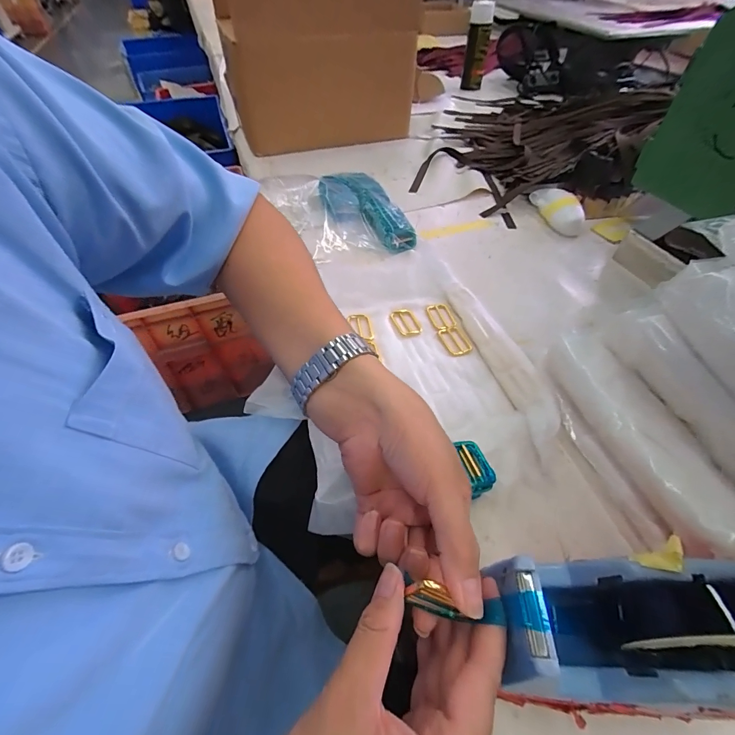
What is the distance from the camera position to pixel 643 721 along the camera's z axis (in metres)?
0.236

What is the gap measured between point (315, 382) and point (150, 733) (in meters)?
0.195

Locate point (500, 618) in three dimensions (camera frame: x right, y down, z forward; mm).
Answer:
(76, 143, 209)

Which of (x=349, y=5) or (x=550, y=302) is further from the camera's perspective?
(x=349, y=5)

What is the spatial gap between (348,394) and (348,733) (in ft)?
0.553

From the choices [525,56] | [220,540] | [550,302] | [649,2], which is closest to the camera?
[220,540]

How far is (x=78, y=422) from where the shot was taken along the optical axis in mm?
178

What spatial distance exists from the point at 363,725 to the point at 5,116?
0.324m

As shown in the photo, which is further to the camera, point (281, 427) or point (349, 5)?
point (349, 5)

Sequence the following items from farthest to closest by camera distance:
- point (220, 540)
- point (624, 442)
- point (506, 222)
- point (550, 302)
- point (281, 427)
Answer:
point (506, 222) > point (550, 302) > point (281, 427) > point (624, 442) > point (220, 540)

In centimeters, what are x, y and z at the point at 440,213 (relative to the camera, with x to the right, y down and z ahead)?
(13.4, -28.4, 67.6)

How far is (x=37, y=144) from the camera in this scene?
0.589 feet

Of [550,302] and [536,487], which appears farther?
[550,302]

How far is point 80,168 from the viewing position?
0.653ft

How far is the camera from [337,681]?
0.185m

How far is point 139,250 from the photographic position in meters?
0.260

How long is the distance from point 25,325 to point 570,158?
0.861 metres

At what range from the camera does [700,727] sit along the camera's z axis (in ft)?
0.754

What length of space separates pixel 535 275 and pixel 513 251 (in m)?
0.060

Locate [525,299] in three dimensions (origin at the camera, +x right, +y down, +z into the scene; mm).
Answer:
(231, -99, 538)

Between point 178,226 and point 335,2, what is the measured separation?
70.4 centimetres

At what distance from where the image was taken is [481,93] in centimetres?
112.4

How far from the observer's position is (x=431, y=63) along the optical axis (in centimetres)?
135.5
